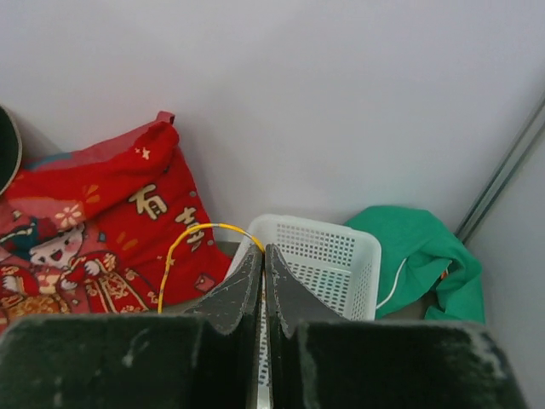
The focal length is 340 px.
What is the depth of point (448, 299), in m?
0.630
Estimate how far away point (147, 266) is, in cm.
63.1
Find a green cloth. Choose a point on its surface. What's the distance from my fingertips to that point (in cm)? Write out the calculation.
Where the fingertips would meet: pixel (264, 252), depth ≈ 14.9 cm
Green cloth: pixel (417, 256), depth ≈ 65.1 cm
Ahead = object depth − fingertip depth = 65.1 − 14.9 = 50.2 cm
Right of the fingertips ≈ 28.8 cm
Down from the fingertips ≈ 7.5 cm
Straight-line distance = √(ahead² + right² + down²) = √(50.2² + 28.8² + 7.5²) = 58.4 cm
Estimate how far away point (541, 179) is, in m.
0.575
